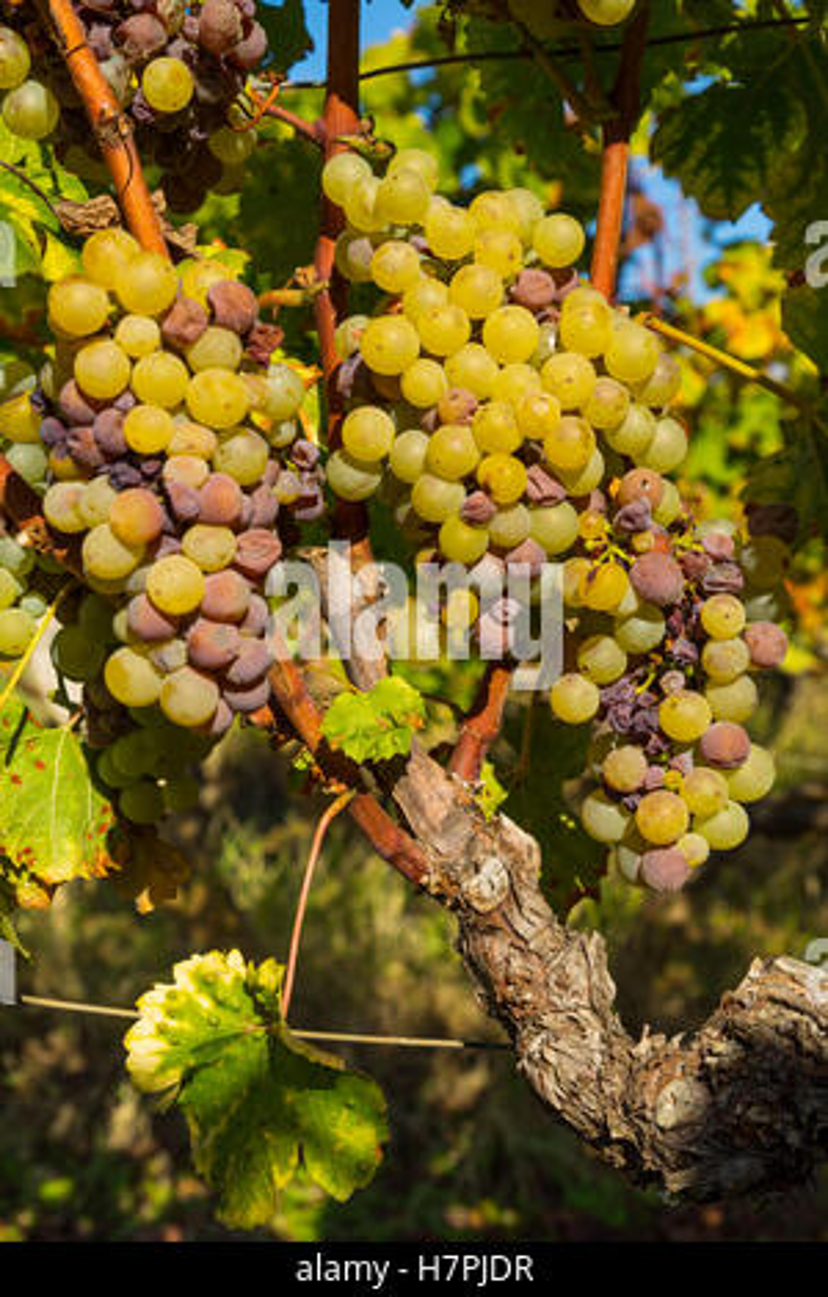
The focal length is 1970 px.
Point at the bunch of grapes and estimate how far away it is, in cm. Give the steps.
Pixel: (567, 487)
Endpoints: (351, 155), (738, 840)
Size in the image = √((738 - 351)² + (840 - 155)²) = 787 px
True size ≈ 19.5 cm
Depth = focal length × true size / size in the image = 1970 × 19.5 / 787 = 48.8 cm
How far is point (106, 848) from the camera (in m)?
0.537
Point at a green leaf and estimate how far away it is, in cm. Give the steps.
Pixel: (252, 1088)
Endpoints: (164, 986), (349, 1196)
Size in the image = √((349 - 164)² + (1196 - 986)²) = 280 px
True size ≈ 7.3 cm
Depth = focal length × true size / size in the image = 1970 × 7.3 / 280 = 51.4 cm
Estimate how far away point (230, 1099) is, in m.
0.514
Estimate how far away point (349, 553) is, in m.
0.521
